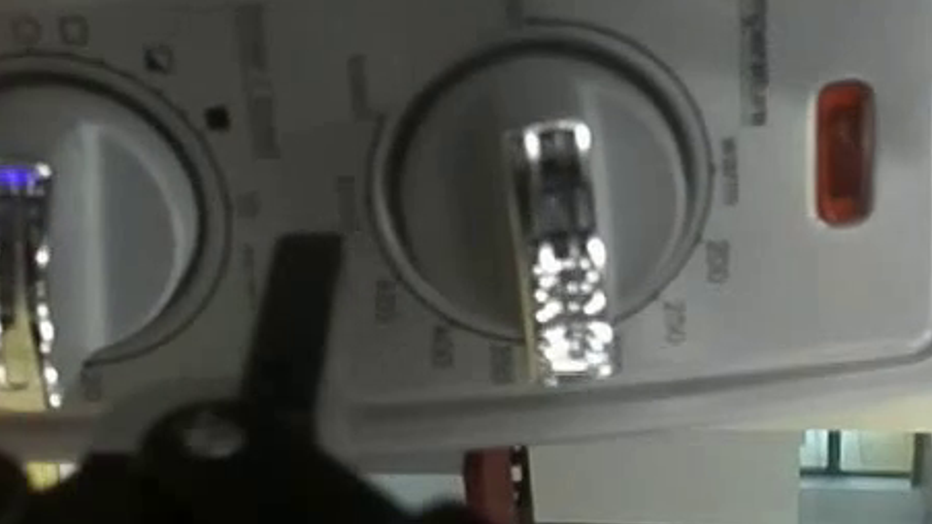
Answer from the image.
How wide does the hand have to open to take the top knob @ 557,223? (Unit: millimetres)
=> 38 mm, roughly.
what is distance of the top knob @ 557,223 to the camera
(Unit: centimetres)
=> Close to 16.7 cm.
